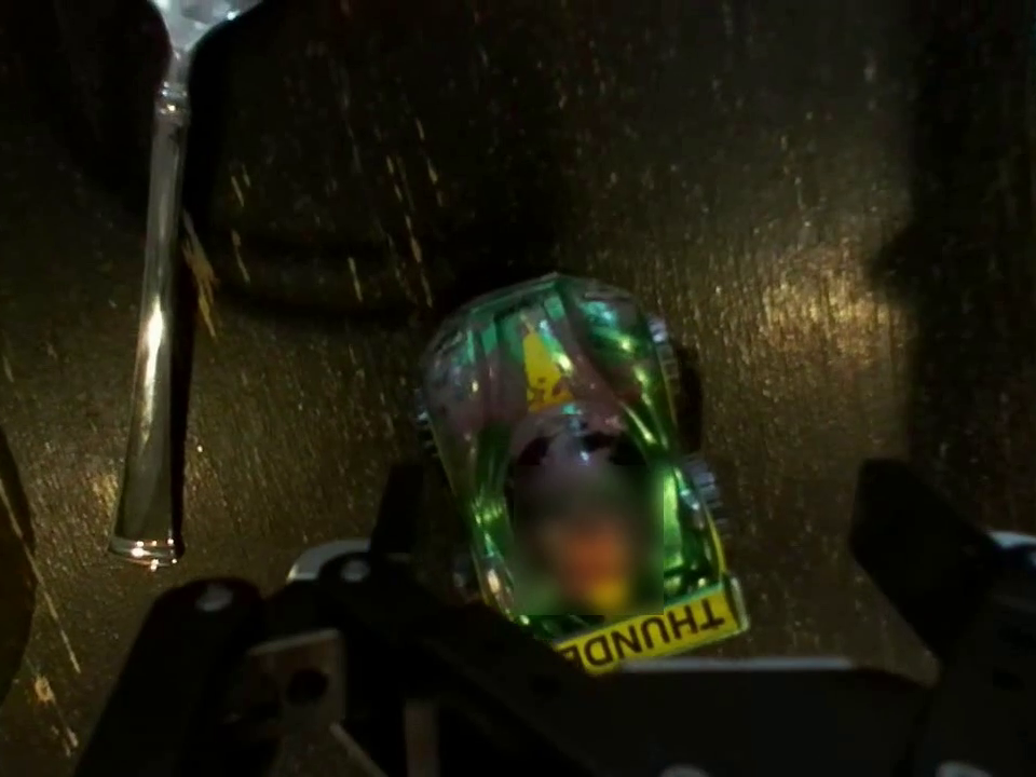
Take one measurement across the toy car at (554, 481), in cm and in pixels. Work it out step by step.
Real size ≈ 4.8 cm
Edges: (460, 510), (683, 442)
Size in pixels = √((683 - 460)² + (510 - 442)²) = 233 px
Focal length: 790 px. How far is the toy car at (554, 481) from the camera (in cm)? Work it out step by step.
Distance = focal length · real size / size in pixels = 790 · 4.8 / 233 = 16.3 cm
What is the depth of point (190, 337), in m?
0.190
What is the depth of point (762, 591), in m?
0.214
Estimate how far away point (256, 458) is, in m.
0.198
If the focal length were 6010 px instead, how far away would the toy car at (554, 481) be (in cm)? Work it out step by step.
Distance = focal length · real size / size in pixels = 6010 · 4.8 / 233 = 123.8 cm
